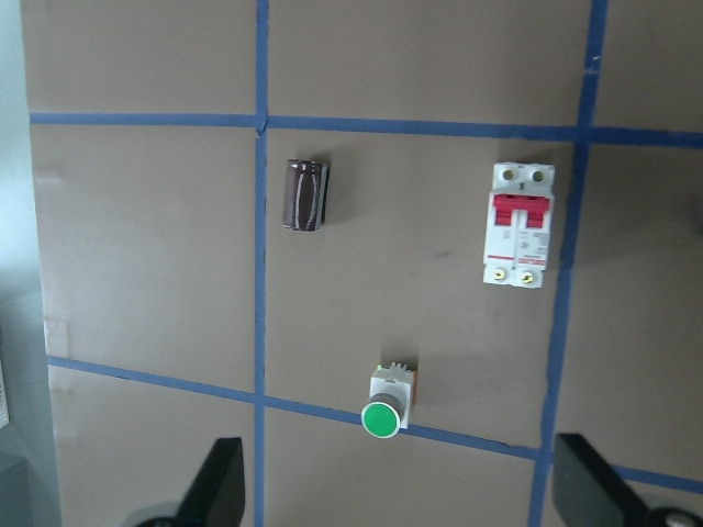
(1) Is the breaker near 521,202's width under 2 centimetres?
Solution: No.
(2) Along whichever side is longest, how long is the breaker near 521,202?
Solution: 7.5 centimetres.
